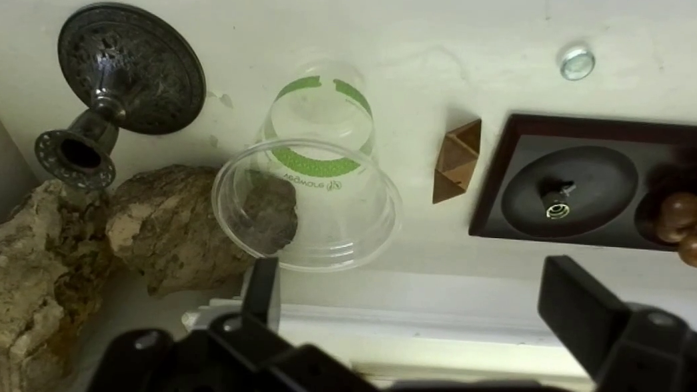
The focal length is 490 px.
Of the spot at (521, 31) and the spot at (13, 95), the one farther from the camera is the spot at (13, 95).
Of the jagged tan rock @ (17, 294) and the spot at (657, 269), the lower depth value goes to the jagged tan rock @ (17, 294).
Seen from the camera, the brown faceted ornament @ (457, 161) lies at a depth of 33.0cm.
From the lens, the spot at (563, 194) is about 35.5cm away.
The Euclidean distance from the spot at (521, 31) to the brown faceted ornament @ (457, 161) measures 8.7cm.
